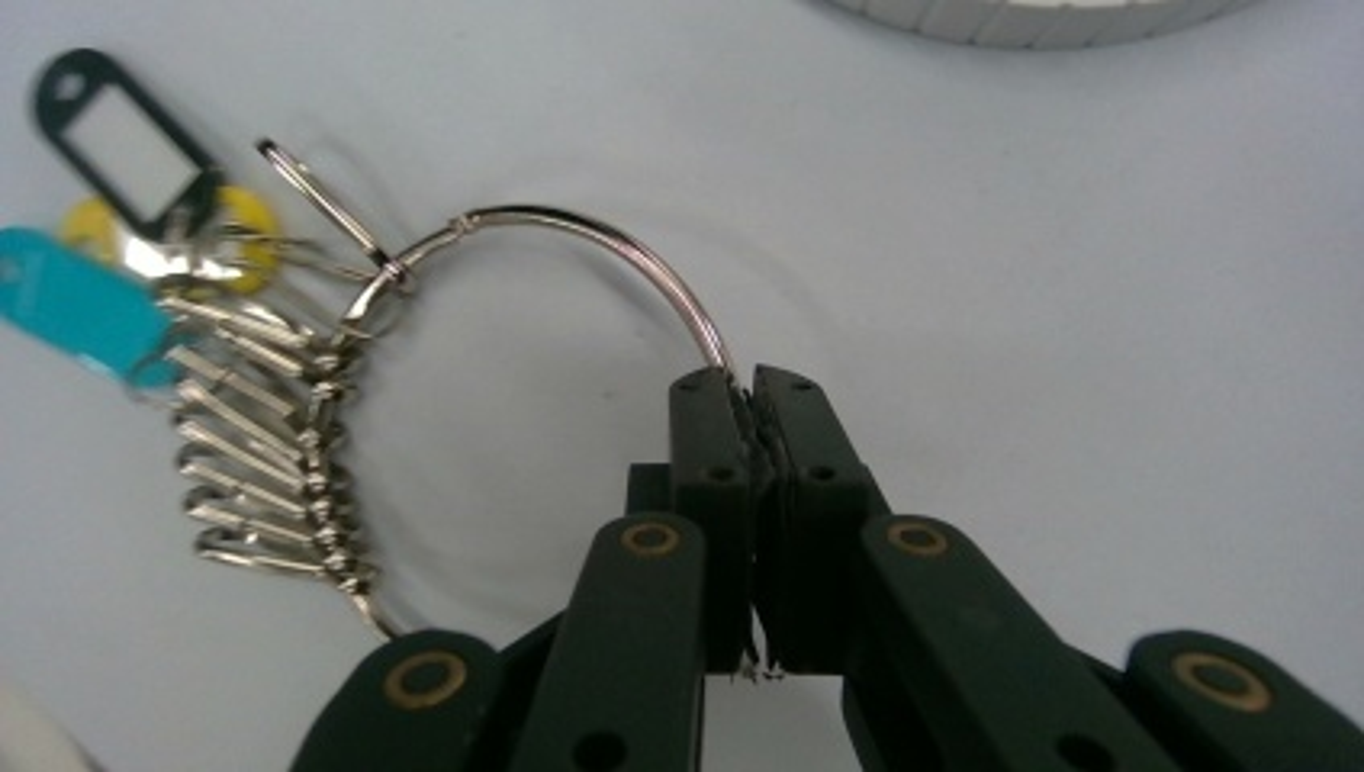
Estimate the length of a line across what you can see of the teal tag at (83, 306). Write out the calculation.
Actual size ≈ 1.9 cm
Opposite edges: (63, 348), (105, 265)
Apparent size = √((105 − 63)² + (348 − 265)²) = 93 px
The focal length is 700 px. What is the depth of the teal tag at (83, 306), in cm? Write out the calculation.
Distance = focal length × actual size / apparent size = 700 × 1.9 / 93 = 14.3 cm
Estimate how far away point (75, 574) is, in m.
0.152
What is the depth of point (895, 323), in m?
0.132
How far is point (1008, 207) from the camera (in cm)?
12.9
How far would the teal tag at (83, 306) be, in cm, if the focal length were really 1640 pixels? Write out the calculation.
Distance = focal length × actual size / apparent size = 1640 × 1.9 / 93 = 33.5 cm
